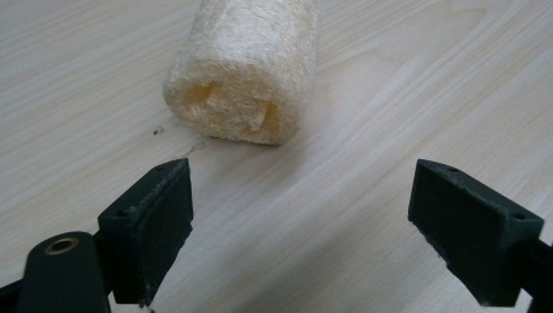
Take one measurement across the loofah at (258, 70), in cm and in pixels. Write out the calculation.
Actual size: about 6.0 cm
Edges: (173, 67), (313, 73)
Apparent size = sqrt((313 - 173)^2 + (73 - 67)^2) = 140 px
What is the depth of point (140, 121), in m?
0.167
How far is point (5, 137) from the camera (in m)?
0.166
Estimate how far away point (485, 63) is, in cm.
17.7
